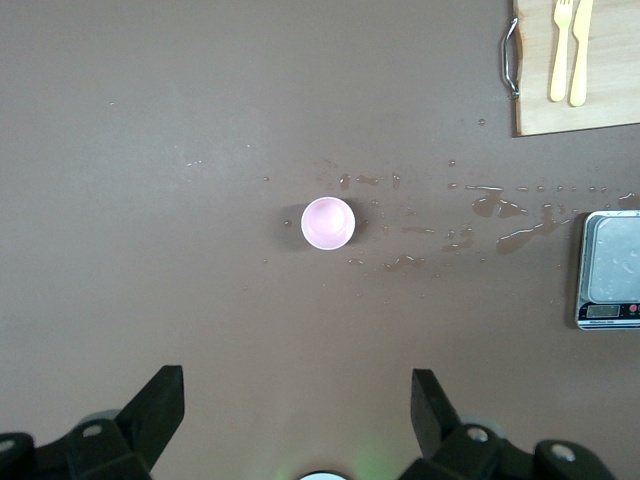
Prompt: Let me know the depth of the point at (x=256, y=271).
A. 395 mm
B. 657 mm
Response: B

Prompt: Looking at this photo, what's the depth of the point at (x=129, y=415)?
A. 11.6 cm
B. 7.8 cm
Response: A

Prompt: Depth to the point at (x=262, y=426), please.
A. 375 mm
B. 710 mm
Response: B

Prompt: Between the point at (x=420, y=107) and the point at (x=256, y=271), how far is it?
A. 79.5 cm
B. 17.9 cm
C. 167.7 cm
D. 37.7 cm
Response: D

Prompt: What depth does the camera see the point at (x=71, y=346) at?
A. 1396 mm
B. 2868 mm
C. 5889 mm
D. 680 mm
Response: D

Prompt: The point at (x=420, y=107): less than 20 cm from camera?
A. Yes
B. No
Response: B

